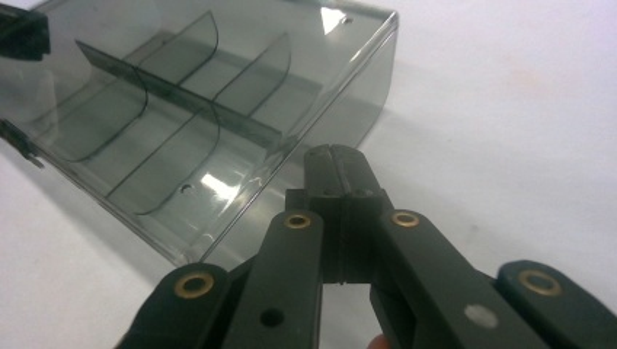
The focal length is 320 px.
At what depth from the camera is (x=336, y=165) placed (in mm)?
94

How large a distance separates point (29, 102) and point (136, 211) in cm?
11.0

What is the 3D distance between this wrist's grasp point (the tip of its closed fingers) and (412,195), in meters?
0.04

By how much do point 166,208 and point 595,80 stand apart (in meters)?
0.22

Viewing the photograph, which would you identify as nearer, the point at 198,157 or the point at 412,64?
the point at 198,157

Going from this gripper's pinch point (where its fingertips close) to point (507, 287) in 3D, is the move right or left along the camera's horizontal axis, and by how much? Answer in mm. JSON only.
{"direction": "right", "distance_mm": 26}

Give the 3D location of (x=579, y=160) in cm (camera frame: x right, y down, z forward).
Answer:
(11.7, -0.6, 13.5)

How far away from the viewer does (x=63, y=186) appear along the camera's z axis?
161 millimetres

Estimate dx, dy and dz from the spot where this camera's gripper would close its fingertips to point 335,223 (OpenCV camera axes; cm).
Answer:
(-0.2, 0.6, -3.4)

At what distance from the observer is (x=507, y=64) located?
0.570ft

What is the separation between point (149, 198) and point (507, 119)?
175mm

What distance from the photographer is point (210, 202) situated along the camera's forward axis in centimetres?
14.4

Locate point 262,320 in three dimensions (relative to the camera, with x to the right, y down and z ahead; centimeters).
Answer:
(-0.7, 2.2, 4.7)

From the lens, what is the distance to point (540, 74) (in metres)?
0.17

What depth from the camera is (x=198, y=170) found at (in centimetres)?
15.5

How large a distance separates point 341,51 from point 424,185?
77 mm

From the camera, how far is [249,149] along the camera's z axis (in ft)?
0.50

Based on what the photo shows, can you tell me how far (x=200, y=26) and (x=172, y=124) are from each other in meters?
0.07

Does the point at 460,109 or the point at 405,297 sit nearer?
the point at 405,297

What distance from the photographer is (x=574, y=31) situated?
0.602 ft

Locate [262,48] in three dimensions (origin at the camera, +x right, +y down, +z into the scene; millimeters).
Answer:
(-28, -77, 193)

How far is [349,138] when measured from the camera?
140 millimetres

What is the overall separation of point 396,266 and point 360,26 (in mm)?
116

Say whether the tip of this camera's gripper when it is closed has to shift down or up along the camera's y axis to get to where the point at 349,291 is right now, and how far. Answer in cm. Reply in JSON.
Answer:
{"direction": "down", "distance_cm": 3.6}

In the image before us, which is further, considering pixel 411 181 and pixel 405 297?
pixel 411 181

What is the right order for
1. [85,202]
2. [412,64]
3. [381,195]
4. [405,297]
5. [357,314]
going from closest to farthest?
1. [405,297]
2. [381,195]
3. [357,314]
4. [85,202]
5. [412,64]

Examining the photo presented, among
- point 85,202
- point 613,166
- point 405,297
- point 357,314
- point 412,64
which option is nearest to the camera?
point 405,297
